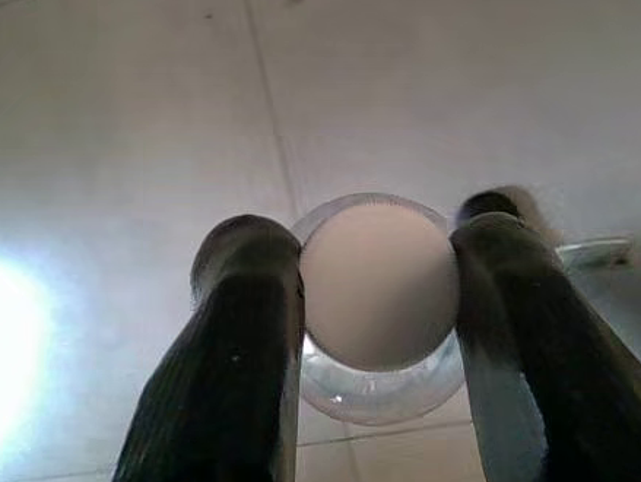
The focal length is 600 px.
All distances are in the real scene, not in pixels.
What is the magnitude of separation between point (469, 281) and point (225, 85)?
0.587m

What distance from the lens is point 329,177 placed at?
2.060 feet

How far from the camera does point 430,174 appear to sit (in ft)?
1.980

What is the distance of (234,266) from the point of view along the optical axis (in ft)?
0.274

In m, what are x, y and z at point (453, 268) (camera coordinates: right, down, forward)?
(0.021, 0.004, 0.094)

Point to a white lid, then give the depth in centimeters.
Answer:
[377,295], 9.3 centimeters

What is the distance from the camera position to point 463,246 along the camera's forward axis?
0.310ft

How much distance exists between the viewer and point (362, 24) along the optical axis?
1.938 ft

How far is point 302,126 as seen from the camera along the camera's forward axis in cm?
62.5

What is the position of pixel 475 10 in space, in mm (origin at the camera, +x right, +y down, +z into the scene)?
(152, -225, 566)

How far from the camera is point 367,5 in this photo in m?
0.586

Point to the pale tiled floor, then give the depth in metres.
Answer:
[476, 47], 0.572 metres

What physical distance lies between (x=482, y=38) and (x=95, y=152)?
0.442 meters

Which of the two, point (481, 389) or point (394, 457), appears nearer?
point (481, 389)

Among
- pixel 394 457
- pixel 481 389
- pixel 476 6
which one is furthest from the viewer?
pixel 394 457

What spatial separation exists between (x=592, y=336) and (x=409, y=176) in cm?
55.2

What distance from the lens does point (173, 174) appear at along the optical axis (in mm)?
667

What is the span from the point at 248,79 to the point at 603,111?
0.359 metres

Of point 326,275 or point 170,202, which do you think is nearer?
point 326,275
